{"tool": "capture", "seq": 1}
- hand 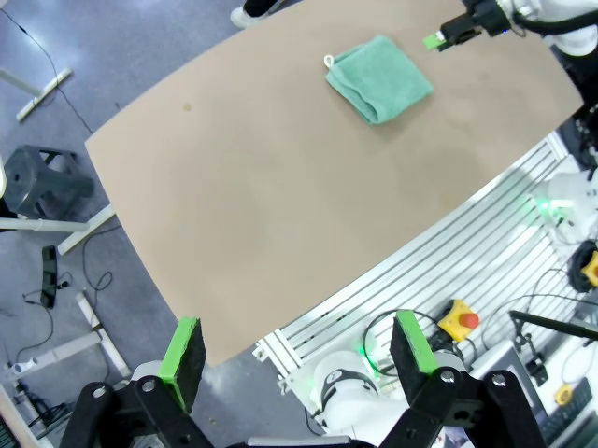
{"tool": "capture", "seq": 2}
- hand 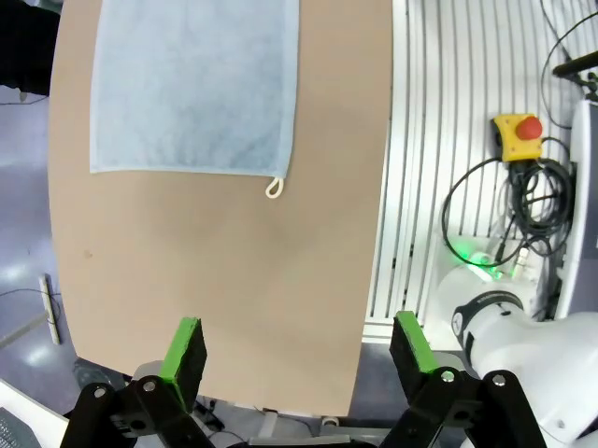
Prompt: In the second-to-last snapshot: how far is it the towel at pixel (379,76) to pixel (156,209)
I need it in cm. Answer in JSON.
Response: {"answer_cm": 55.4}

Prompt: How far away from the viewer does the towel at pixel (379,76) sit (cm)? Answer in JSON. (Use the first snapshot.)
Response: {"answer_cm": 67.2}

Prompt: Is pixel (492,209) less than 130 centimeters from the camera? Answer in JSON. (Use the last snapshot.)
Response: {"answer": true}

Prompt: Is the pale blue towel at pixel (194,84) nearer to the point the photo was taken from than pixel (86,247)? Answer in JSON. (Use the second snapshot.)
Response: {"answer": true}

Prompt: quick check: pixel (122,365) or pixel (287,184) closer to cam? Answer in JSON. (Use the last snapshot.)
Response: {"answer": "pixel (287,184)"}

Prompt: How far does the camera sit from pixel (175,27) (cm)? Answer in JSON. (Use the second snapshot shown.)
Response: {"answer_cm": 43.0}

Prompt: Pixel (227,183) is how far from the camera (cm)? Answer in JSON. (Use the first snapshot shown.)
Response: {"answer_cm": 67.0}

